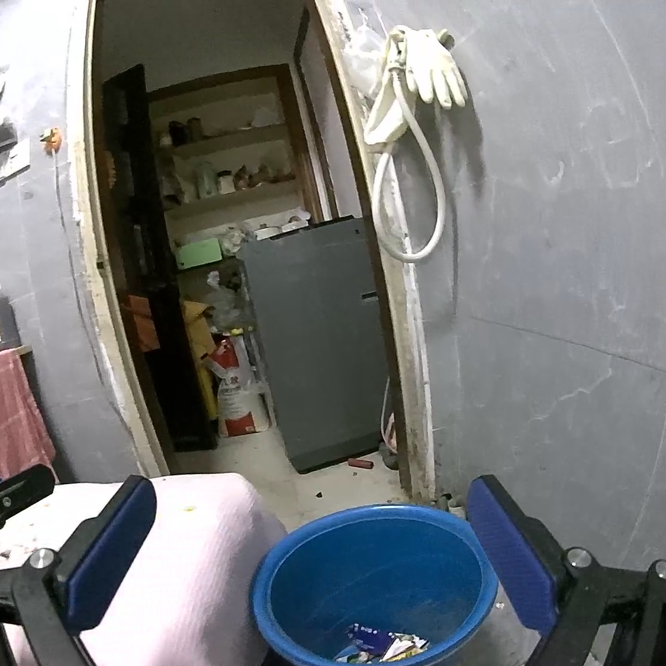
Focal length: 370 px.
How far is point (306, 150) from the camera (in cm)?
177.1
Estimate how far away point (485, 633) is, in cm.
48.1
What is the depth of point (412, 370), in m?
0.895
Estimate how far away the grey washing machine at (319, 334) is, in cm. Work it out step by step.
Real size ≈ 83.3 cm
Edge pixels: (299, 229), (343, 459)
Apparent size = √((343 − 299)² + (459 − 229)²) = 234 px
Distance from the camera = focal length × real size ÷ apparent size = 370 × 83.3 ÷ 234 = 131.7 cm
